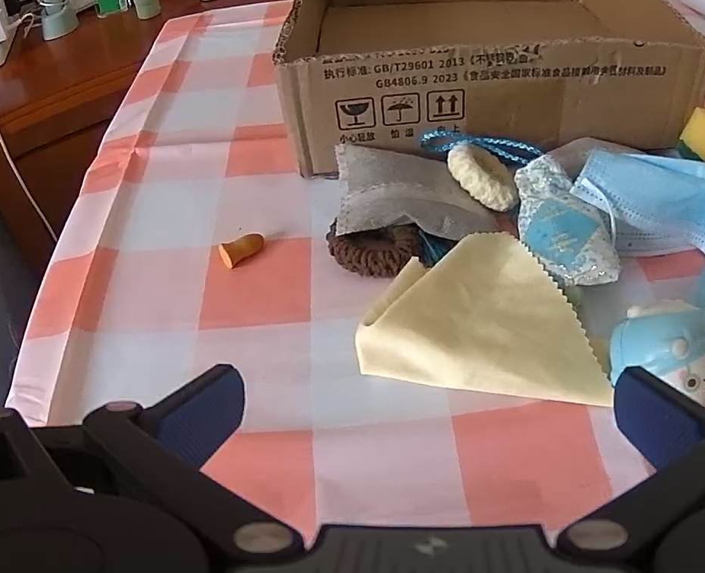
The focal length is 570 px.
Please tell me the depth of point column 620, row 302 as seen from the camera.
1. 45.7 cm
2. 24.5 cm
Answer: 2. 24.5 cm
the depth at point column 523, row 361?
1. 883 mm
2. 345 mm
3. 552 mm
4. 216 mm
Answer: 4. 216 mm
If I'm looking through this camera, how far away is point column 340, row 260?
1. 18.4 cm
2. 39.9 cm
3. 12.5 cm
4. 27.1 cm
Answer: 4. 27.1 cm
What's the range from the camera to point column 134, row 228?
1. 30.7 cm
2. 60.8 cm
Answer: 1. 30.7 cm
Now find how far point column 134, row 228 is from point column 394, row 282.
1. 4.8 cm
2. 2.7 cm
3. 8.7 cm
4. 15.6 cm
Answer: 4. 15.6 cm
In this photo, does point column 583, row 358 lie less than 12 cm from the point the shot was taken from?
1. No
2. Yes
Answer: 1. No
